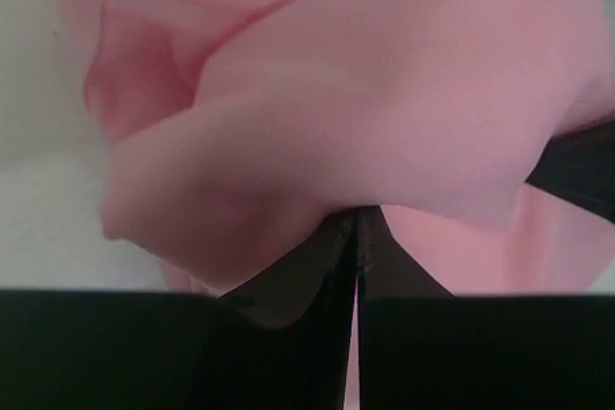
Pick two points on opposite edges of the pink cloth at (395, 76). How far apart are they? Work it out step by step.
Actual span ≈ 16.7 cm
Endpoints: (86, 78), (613, 75)
Apparent span = sqrt((613 - 86)^2 + (78 - 75)^2) = 527 px
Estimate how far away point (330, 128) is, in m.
0.133
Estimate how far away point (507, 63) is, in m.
0.155
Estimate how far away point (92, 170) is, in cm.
17.1
